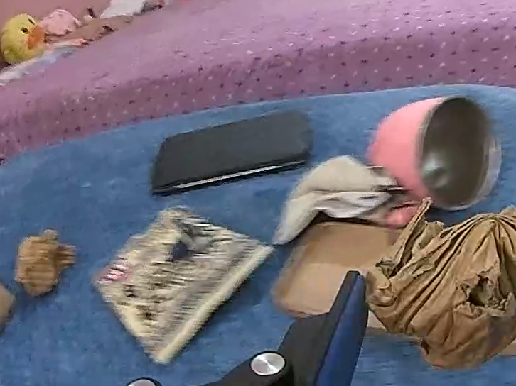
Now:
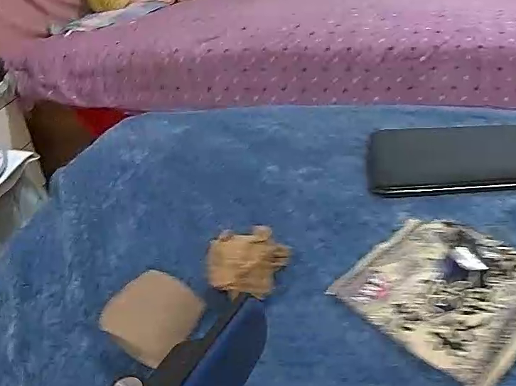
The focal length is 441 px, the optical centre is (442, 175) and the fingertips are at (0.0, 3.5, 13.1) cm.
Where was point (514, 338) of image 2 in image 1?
[197, 309]
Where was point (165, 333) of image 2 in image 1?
out of view
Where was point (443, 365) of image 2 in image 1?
[138, 333]
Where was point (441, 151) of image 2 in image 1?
[213, 146]
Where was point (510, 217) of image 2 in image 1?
[261, 198]
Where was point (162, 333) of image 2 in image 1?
out of view
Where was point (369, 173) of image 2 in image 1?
[153, 176]
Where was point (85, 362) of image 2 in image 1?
out of view
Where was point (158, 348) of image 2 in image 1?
out of view
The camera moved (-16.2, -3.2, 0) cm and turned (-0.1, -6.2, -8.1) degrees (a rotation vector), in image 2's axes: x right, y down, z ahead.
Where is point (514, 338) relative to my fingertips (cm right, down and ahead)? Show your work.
In image 1: (197, 309)
Lens distortion: too large to triangulate
Estimated depth ~ 22.7 cm
Right of the camera ~ 4.0 cm
Down from the camera ~ 9.0 cm
From the fingertips = (right, down, depth) - fingertips = (4.0, 9.0, 22.7) - (0.0, 3.5, 13.1) = (4.0, 5.5, 9.6) cm
Would the fingertips close on that exact spot? no
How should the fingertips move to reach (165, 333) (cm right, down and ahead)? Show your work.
In image 1: out of view, so can't triangulate
Estimated depth ~ 20.2 cm
Right of the camera ~ -15.7 cm
Down from the camera ~ 9.0 cm
From the fingertips = (right, down, depth) - fingertips = (-15.7, 9.0, 20.2) - (0.0, 3.5, 13.1) = (-15.7, 5.5, 7.1) cm
Would the fingertips close on that exact spot? no
